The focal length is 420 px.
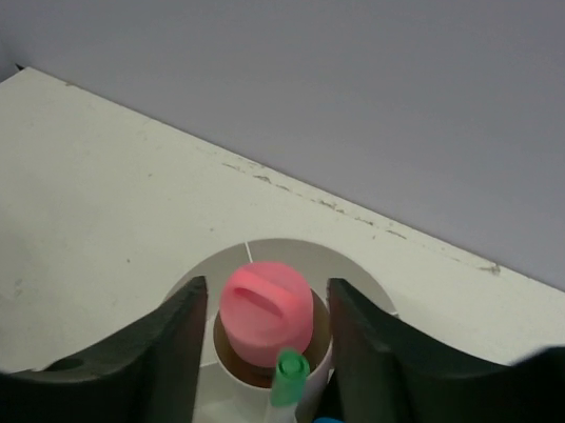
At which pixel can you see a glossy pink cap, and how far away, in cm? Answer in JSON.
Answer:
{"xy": [266, 310], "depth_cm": 17.0}

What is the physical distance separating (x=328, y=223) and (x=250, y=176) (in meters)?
0.10

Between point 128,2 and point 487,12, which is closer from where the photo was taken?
point 487,12

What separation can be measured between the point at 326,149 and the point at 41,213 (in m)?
0.29

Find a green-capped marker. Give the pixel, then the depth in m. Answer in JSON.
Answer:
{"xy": [289, 374], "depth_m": 0.155}

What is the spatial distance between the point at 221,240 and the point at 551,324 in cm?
28.1

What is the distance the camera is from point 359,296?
12.2cm

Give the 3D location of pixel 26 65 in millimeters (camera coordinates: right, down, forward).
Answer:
(-372, -212, 595)

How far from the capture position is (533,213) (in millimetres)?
309

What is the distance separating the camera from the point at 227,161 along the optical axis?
45.0 centimetres

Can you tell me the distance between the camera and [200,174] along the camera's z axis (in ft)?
1.44

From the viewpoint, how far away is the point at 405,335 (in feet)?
0.30

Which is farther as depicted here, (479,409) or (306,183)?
(306,183)

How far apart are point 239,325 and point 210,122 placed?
314 mm

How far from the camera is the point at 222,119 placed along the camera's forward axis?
1.417 ft

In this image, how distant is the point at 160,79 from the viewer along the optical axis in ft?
1.46

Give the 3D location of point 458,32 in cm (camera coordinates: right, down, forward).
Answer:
(10.6, -10.9, 25.5)

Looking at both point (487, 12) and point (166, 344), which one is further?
point (487, 12)

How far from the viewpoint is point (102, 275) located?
1.195 ft
